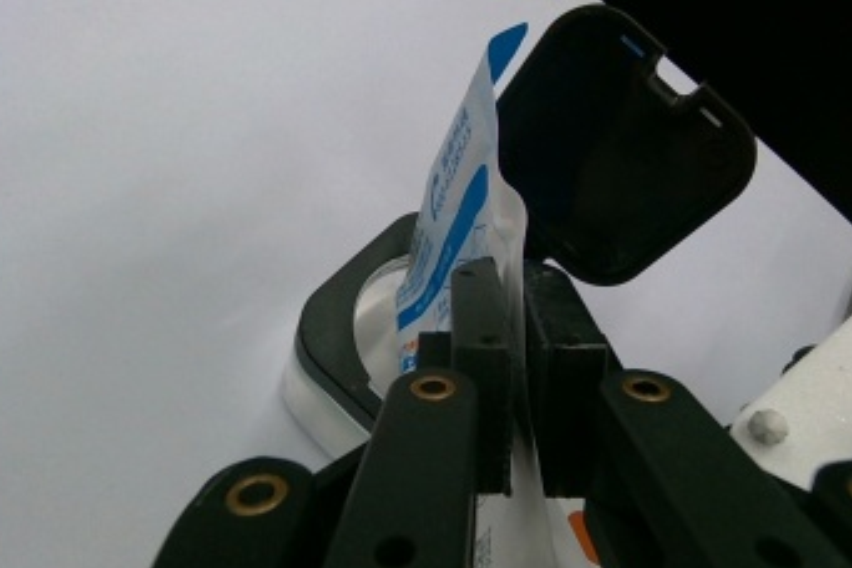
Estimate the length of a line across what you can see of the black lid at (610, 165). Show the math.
Actual size ≈ 7.2 cm
Opposite edges: (518, 73), (684, 238)
Apparent size = √((684 - 518)² + (238 - 73)²) = 234 px
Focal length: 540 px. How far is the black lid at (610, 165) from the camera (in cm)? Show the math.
Depth = focal length × actual size / apparent size = 540 × 7.2 / 234 = 16.6 cm
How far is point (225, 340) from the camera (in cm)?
23.1
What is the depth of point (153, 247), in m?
0.23
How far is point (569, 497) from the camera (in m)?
0.09
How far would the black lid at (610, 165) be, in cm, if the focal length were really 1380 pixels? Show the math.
Depth = focal length × actual size / apparent size = 1380 × 7.2 / 234 = 42.5 cm
